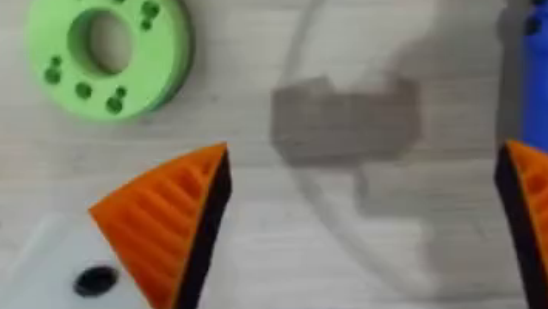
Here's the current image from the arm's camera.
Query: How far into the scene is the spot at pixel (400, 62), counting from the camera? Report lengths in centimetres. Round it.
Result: About 31 cm from the camera.
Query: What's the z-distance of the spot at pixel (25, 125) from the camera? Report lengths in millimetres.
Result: It's roughly 369 mm from the lens.
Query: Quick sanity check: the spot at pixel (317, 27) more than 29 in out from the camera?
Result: no
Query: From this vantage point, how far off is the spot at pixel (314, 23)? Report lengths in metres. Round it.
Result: It's about 0.32 m away.
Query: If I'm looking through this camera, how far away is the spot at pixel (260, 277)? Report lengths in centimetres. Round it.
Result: The camera is 36 cm from the spot at pixel (260, 277).
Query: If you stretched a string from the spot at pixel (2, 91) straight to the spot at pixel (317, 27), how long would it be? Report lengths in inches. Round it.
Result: Roughly 8 in in a straight line.
